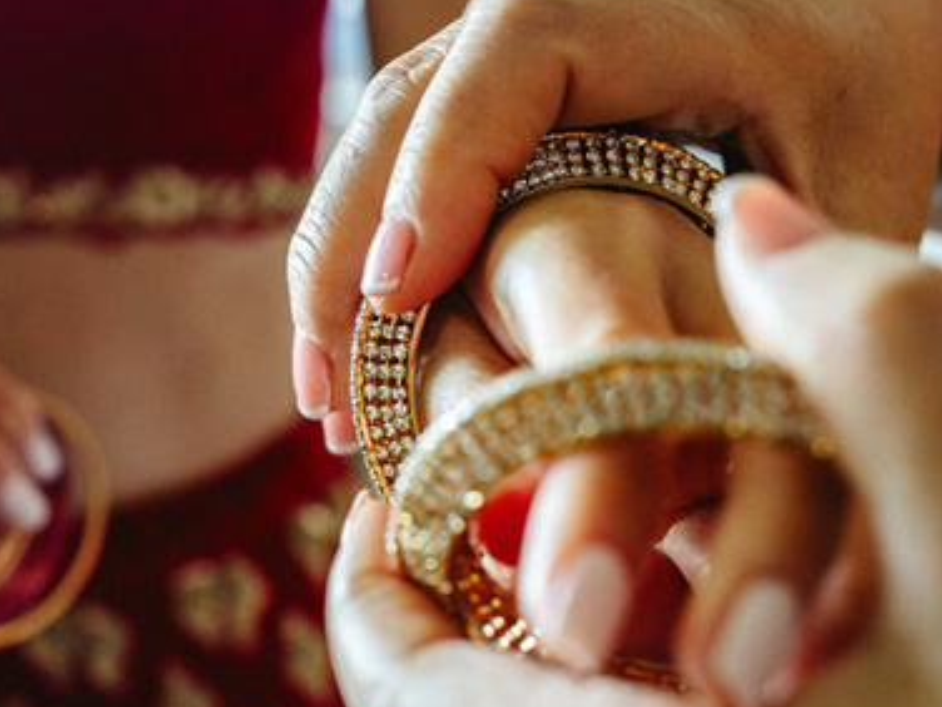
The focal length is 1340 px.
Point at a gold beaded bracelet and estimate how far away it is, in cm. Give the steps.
Location: (552, 404)
Endpoints: (407, 575), (717, 174)
Size in pixels = sqrt((717 - 407)^2 + (575 - 174)^2) = 507 px
Real size: about 6.5 cm
Depth = focal length * real size / size in pixels = 1340 * 6.5 / 507 = 17.2 cm
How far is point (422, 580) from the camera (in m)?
0.187
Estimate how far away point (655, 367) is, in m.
0.160
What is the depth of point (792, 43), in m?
0.224
